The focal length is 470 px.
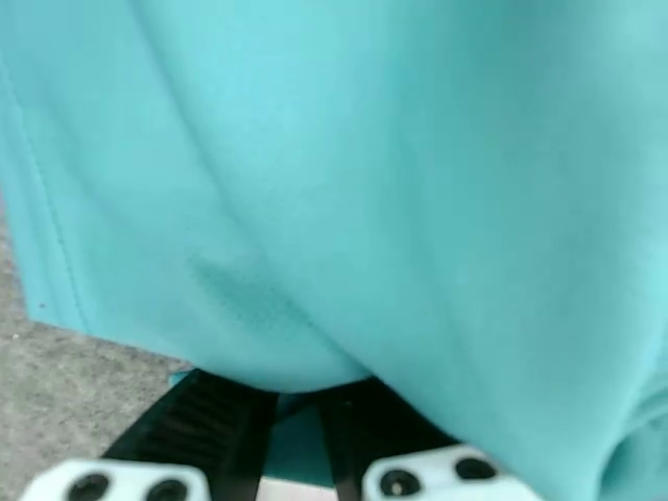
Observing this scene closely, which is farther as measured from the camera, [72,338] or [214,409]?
[72,338]

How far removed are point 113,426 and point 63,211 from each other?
2.62 inches

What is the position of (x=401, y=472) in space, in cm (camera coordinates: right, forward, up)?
(1.2, 7.3, -3.5)

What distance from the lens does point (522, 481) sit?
7.4 cm

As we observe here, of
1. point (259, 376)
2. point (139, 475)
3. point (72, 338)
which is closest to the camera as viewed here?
point (139, 475)

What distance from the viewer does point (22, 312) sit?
118mm

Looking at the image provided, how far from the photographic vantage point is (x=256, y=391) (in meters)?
0.097

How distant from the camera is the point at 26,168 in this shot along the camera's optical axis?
95mm

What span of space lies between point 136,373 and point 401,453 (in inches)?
3.03

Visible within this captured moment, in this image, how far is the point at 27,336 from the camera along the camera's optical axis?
0.394ft

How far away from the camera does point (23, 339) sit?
12.0 cm

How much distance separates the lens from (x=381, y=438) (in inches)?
3.25

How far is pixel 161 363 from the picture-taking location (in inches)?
4.90

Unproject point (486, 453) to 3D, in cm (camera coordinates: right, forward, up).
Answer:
(2.7, 7.8, -3.4)

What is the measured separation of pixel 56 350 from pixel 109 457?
0.181ft

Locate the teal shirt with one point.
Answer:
(418,188)

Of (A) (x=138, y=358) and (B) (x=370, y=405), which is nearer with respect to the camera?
(B) (x=370, y=405)

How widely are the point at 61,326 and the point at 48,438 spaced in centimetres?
4.3
